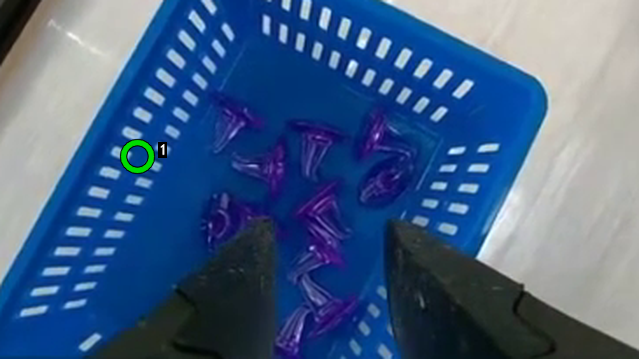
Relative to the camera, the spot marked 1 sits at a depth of 19 cm.
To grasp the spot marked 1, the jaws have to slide left.
